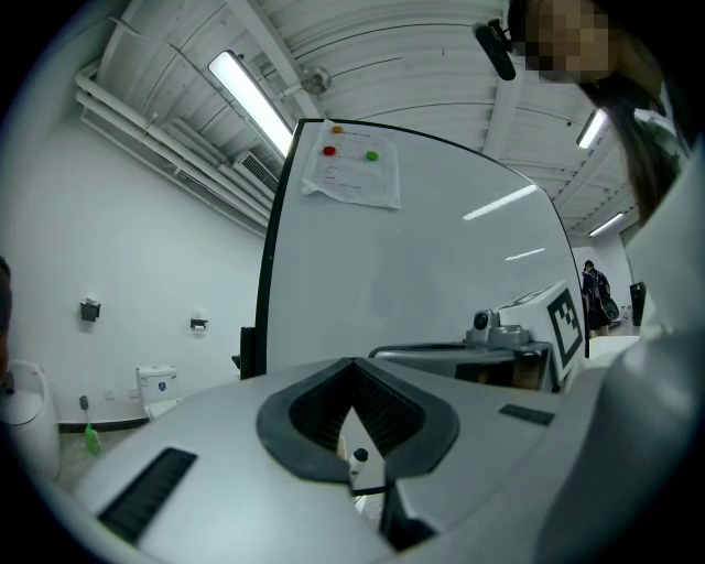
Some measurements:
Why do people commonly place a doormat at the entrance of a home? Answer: A doormat allows people to wipe dirt and moisture from their shoes before entering.
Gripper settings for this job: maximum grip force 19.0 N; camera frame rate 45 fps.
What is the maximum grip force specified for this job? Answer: The maximum grip force specified is 19.0 N.
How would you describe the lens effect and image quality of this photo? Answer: The image has strong wide-angle fisheye distortion with dark, vignetted corners.
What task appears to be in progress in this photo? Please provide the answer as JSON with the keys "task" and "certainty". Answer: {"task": "a person appears to be handling or setting up a gripper device near a whiteboard; the exact task is unclear", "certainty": "low"}
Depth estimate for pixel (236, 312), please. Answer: 203.0 cm
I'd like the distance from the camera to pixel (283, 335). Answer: 23.7 cm
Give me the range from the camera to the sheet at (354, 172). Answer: 32.7 cm
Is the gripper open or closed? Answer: Closed or nearly closed.
